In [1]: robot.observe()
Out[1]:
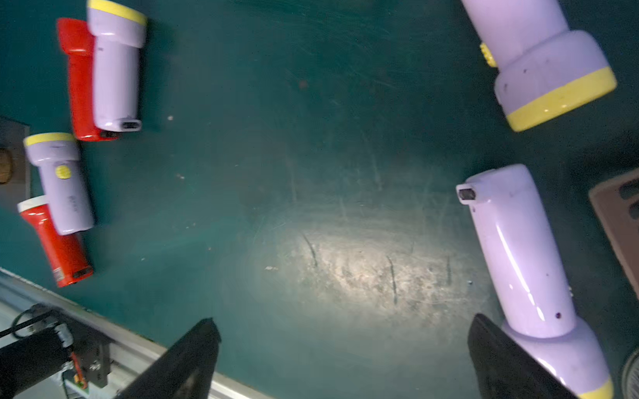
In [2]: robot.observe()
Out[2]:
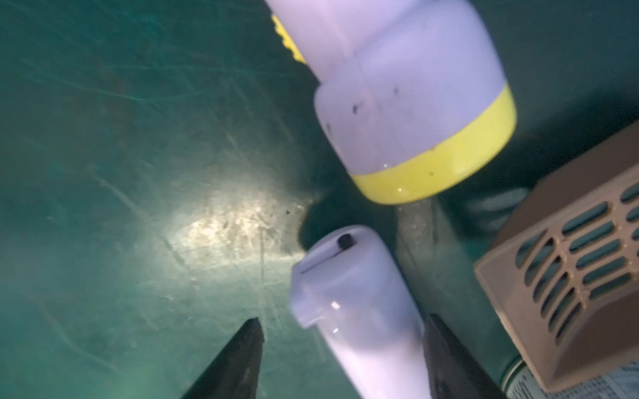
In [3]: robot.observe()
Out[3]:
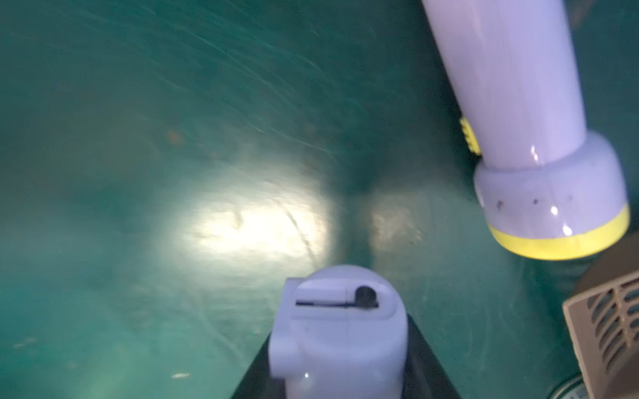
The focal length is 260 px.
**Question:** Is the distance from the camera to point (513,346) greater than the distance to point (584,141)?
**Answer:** yes

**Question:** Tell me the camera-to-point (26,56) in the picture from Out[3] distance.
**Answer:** 124 millimeters

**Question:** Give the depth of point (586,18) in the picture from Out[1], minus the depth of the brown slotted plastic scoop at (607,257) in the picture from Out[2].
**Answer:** 34 millimeters

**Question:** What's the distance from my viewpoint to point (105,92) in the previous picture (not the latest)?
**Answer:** 97 millimeters

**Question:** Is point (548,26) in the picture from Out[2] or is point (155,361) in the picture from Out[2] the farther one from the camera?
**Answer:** point (155,361) in the picture from Out[2]

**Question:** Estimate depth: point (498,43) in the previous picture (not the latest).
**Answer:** 87 millimeters

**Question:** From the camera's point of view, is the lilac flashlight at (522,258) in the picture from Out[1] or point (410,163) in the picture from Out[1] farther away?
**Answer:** point (410,163) in the picture from Out[1]

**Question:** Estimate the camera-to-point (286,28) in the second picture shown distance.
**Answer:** 64 millimeters

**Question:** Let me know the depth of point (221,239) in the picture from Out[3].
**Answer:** 150 millimeters

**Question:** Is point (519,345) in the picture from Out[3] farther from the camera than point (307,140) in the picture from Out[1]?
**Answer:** no

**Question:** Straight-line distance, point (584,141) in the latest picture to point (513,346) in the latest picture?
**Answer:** 135 millimeters

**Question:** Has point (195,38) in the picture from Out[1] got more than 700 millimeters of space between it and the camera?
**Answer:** no

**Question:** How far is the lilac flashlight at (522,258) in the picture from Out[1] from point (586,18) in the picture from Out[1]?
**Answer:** 137 millimeters

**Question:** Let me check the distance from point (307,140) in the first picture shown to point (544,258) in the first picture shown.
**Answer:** 179 millimeters

